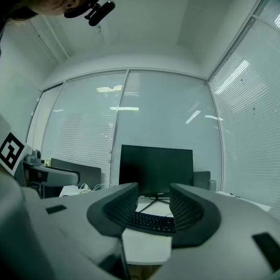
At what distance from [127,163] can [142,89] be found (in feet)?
3.042

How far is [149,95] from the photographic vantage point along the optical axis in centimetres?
98.6

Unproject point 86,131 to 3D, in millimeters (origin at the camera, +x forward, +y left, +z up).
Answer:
(946, 627, 102)

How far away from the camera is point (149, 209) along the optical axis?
0.518 metres

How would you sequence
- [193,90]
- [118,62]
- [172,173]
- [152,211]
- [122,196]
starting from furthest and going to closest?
[118,62] > [193,90] > [172,173] > [152,211] > [122,196]

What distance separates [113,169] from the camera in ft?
2.716

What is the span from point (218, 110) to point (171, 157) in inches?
38.33

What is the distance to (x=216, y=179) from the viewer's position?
2.311ft

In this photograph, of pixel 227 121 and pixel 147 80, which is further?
pixel 147 80

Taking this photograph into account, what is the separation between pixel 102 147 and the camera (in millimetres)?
886

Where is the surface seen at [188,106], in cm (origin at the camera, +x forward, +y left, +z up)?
(92.1, -59.5, 42.6)

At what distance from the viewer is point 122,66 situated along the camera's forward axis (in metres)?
1.129

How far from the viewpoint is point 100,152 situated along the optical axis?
0.876 metres

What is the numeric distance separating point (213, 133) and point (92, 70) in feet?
6.761

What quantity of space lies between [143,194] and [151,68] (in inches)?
62.07

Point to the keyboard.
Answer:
(153, 222)

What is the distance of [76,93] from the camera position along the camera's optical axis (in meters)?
1.108

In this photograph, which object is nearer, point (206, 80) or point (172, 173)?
point (172, 173)
